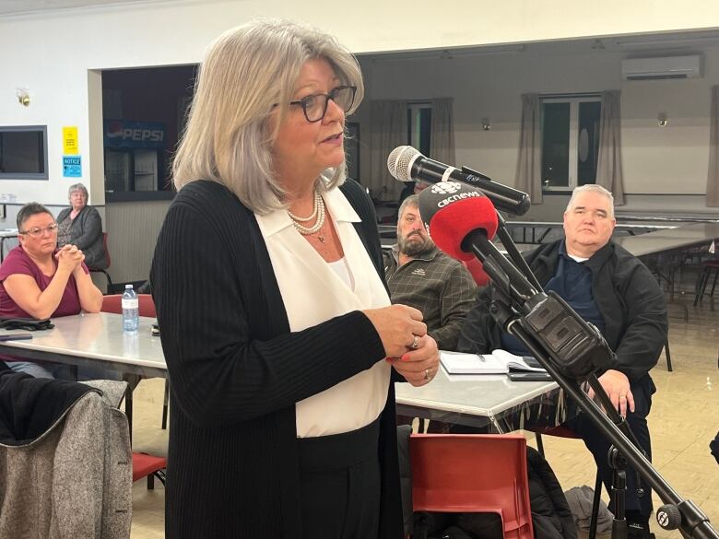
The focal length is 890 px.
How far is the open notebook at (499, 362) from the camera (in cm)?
311.5
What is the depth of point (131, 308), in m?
4.059
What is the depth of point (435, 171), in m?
1.381
